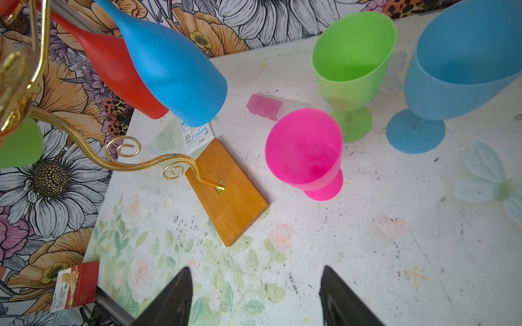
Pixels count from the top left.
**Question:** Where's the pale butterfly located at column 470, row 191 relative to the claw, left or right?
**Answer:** Right.

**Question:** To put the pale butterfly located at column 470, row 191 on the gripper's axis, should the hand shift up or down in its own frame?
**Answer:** Down.

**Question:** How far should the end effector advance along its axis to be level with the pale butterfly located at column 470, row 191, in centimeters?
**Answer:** 15.4 centimeters.

